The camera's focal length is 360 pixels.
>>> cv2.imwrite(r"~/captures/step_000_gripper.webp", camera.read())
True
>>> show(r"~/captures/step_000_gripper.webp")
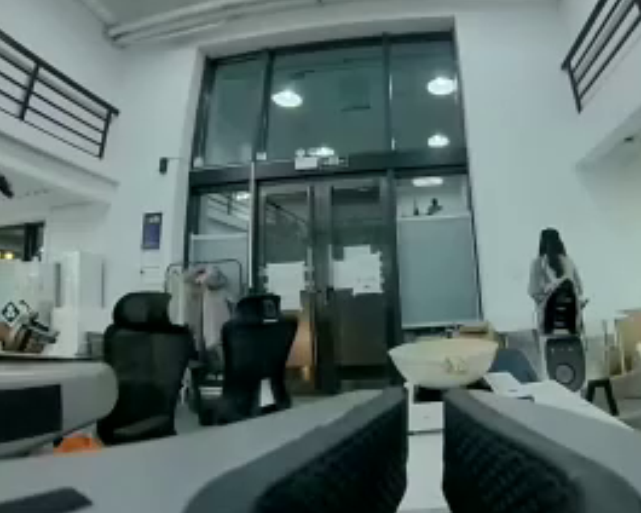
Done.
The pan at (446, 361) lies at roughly 2.4 feet from the camera.
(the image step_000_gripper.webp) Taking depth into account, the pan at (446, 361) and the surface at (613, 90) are 9.8 feet apart.
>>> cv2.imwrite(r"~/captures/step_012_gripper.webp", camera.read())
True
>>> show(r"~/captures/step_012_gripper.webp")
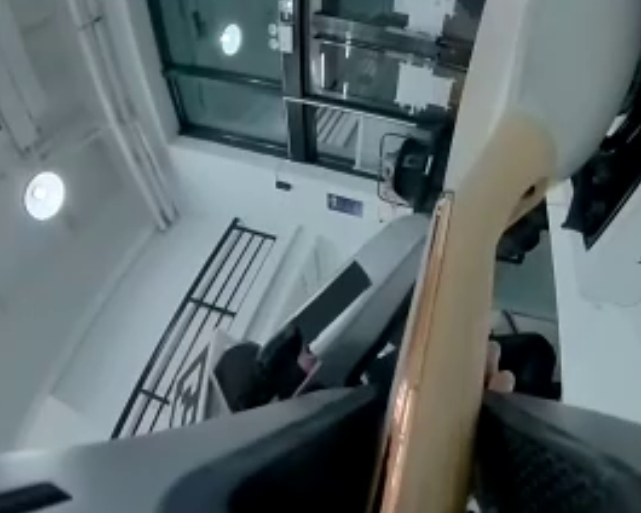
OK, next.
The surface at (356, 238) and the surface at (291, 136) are 5.2 feet apart.
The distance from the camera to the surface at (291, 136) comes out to 13.9 feet.
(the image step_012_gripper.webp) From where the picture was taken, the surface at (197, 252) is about 17.4 feet away.
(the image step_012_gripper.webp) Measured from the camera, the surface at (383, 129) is 12.3 feet away.
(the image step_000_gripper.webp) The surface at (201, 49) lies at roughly 15.4 feet from the camera.
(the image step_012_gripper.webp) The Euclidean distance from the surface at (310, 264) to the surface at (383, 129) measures 7.4 feet.
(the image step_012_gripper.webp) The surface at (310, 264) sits 17.2 feet from the camera.
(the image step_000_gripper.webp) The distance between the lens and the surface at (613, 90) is 7.1 feet.
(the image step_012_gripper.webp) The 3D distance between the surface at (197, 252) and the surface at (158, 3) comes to 10.5 feet.
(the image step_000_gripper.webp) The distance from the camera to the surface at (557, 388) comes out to 3.2 feet.
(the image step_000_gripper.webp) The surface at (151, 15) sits 14.3 feet from the camera.
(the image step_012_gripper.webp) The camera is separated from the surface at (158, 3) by 11.7 feet.
